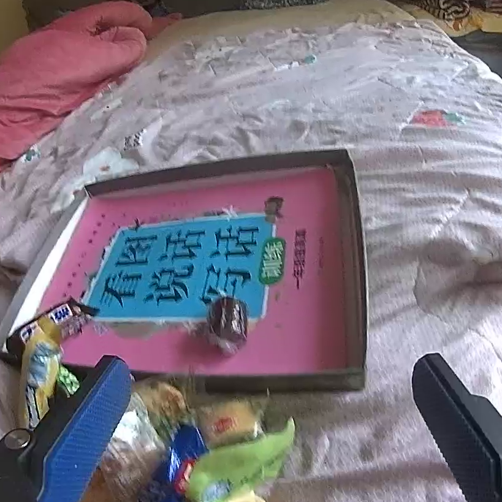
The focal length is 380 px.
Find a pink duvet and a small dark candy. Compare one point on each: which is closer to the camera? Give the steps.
Pink duvet: at (62, 64), depth ≈ 68.5 cm
Small dark candy: at (228, 312), depth ≈ 24.2 cm
Compare the depths: 24.2 < 68.5
Answer: small dark candy
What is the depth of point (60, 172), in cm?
51.1
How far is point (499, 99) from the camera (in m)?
0.459
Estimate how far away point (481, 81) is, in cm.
52.2
